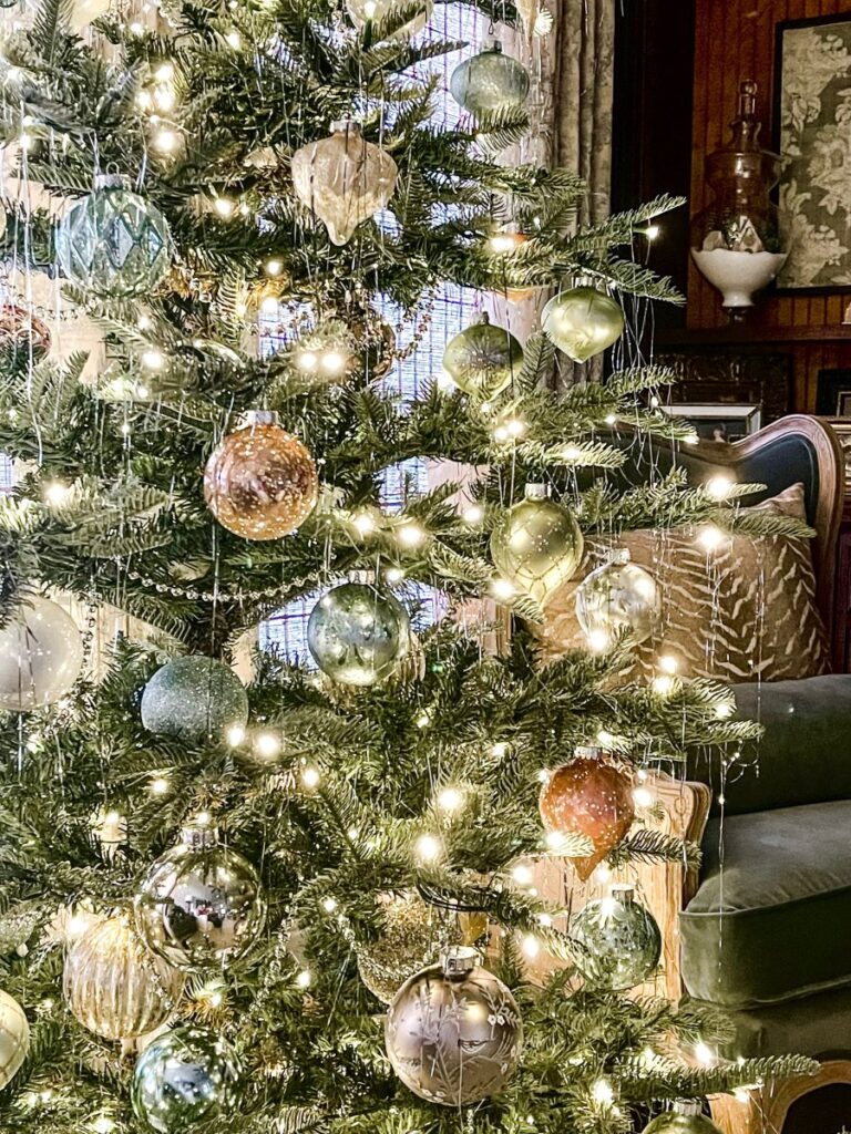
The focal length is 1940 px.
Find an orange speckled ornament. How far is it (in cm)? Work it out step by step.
Location: (262, 480)
Edges: (257, 410), (264, 538)
Apparent size = √((264 − 257)² + (538 − 410)²) = 128 px
Actual size ≈ 9.6 cm
Depth = focal length × actual size / apparent size = 1940 × 9.6 / 128 = 145.5 cm
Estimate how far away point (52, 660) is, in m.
1.450
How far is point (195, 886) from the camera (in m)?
1.407
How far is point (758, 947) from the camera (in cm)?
208.3
